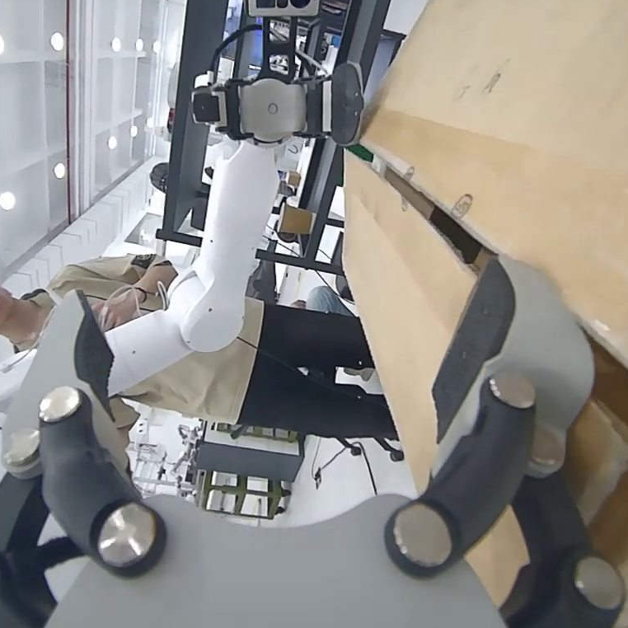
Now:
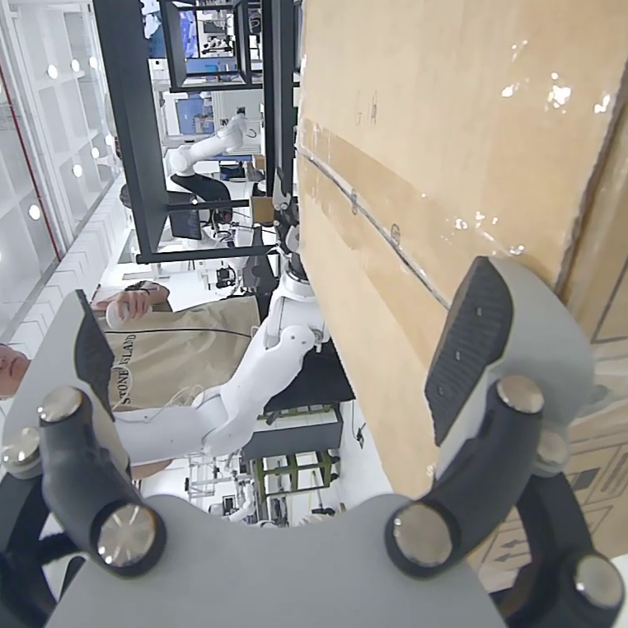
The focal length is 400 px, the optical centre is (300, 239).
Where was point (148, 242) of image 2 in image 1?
[173, 220]
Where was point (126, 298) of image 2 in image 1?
[133, 272]
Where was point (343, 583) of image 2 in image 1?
on the gripper
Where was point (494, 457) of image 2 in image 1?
on the gripper
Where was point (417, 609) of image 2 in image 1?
on the gripper
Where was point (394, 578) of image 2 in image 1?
on the gripper
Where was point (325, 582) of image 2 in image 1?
on the gripper
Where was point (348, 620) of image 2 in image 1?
on the gripper
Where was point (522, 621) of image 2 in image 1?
on the gripper
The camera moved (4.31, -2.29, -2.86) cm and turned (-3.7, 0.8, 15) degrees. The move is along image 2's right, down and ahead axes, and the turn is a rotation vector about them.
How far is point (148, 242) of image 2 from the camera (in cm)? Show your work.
Same point in image 1: (173, 220)
Lens distortion: small
With the camera's turn undone = (173, 220) rotated by (3.7, -0.8, -15) degrees = (163, 229)
Parallax in x = 163 - 148 = 15 px
Pixels from centre = 163 - 300 = -137 px
Depth = (focal length · move right - pixels from centre · move ahead) / parallax = (400 · 4.31 - (-137) · (-2.86)) / 15 = (1724 - 391.82) / 15 = 1332.18 / 15 = 88.8 cm
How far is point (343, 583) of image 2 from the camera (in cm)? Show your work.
Same point in image 1: it moves with the camera, so can't triangulate
Depth ≈ 4.8 cm
